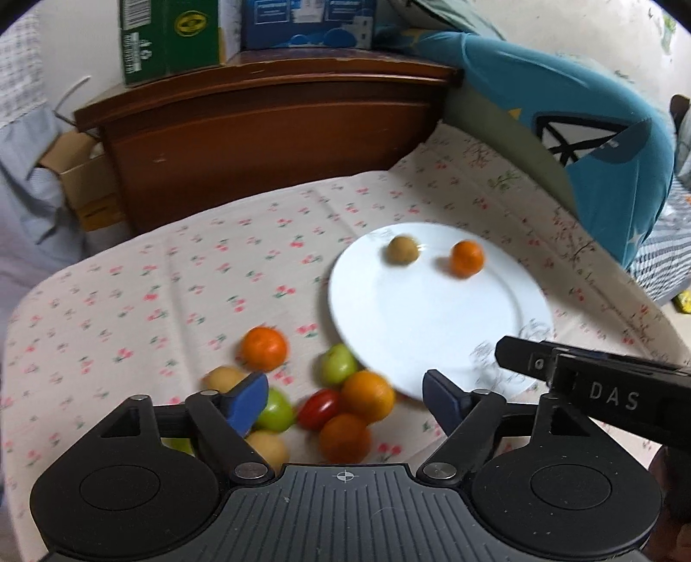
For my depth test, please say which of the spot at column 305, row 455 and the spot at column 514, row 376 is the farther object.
The spot at column 514, row 376.

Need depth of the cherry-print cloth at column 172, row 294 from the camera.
Around 10.5 inches.

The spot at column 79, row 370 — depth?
Around 8.0 inches.

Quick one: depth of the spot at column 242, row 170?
Around 14.8 inches.

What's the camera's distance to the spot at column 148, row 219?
Around 14.5 inches.

